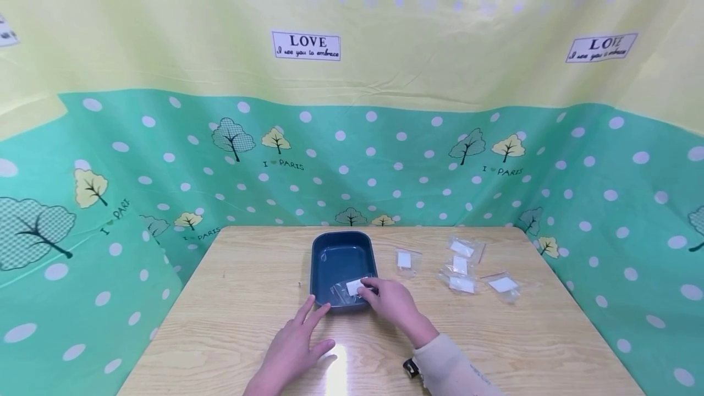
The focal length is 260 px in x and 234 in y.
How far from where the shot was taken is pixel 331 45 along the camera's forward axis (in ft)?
1.699

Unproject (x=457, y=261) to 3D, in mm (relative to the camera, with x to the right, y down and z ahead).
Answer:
(292, 199, 732)

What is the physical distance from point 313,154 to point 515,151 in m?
0.522

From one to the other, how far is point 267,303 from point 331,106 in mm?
549

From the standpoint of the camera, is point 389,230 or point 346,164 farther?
point 389,230

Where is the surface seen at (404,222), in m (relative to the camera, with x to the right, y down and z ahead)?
(0.160, 0.089, 0.840)

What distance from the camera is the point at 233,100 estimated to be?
0.584 metres

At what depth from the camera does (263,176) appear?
0.718 metres

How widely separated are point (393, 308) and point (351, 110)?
0.481 m

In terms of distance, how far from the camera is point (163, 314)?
599mm

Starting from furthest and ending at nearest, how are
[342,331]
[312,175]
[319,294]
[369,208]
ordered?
[369,208], [312,175], [319,294], [342,331]

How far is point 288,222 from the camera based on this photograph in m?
0.854

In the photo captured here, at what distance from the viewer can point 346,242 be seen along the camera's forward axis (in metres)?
0.737

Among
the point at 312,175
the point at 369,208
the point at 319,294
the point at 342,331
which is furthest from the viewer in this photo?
the point at 369,208

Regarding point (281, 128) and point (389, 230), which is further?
point (389, 230)

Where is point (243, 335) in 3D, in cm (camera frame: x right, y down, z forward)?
(-25.2, 33.9, 57.3)

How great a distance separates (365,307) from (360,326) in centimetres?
4.9

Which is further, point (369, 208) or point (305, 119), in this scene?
point (369, 208)

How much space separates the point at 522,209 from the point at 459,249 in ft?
0.866

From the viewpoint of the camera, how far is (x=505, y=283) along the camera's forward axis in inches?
26.16

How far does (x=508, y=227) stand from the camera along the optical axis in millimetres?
842

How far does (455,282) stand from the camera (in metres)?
0.660

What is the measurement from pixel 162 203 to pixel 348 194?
1.689 feet
